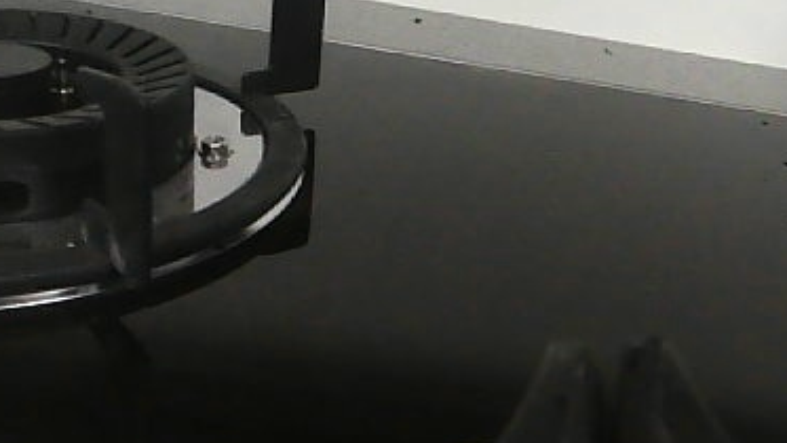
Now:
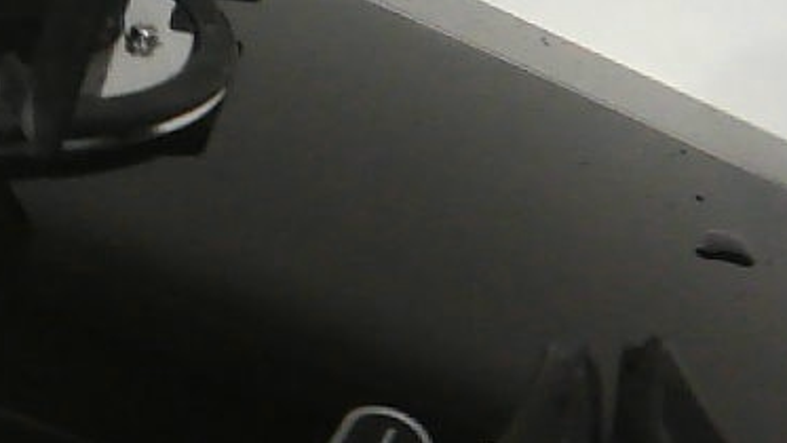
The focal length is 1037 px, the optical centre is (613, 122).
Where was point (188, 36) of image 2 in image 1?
[258, 137]
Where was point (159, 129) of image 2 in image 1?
[249, 231]
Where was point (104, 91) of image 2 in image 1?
[193, 208]
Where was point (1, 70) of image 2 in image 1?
[84, 216]
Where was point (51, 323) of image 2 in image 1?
[179, 439]
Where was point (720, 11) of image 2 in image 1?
out of view
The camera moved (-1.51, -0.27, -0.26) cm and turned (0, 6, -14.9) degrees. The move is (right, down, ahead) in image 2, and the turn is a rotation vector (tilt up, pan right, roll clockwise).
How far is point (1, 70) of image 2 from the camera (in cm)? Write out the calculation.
Match in image 1: (84, 216)
Lens distortion: too large to triangulate
Depth ≈ 26.4 cm
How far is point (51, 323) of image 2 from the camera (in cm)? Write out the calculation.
Match in image 1: (179, 439)
Lens distortion: small
With the camera's turn undone = (179, 439) rotated by (0, -6, 14.9) degrees = (-26, 313)
Shift in x = -26 - 51 = -77 px
Pixels from centre = -26 - 613 = -639 px
Depth = (focal length · move right - pixels from centre · move ahead) / shift = (1037 · (-1.51) - (-639) · (-0.26)) / (-77) = (-1565.87 - 166.14) / (-77) = -1732.01 / (-77) = 22.5 cm
